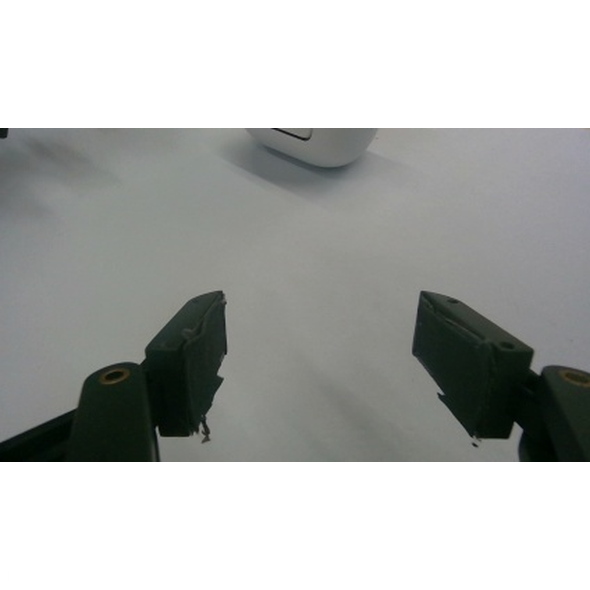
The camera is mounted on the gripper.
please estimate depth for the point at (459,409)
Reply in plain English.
Measured from the camera, the point at (459,409) is 3.1 in away.
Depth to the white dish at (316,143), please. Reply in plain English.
From the lens, the white dish at (316,143) is about 8.7 in away.
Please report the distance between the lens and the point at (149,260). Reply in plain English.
In this image, the depth of the point at (149,260) is roughly 8.5 in.
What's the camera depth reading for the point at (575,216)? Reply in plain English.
The point at (575,216) has a depth from the camera of 8.5 in.
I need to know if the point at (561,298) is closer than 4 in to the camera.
No.
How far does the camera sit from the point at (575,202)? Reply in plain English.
Measured from the camera, the point at (575,202) is 8.8 in away.
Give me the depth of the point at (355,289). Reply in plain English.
In this image, the depth of the point at (355,289) is roughly 7.5 in.
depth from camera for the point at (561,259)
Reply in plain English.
In camera coordinates, the point at (561,259) has a depth of 7.6 in.
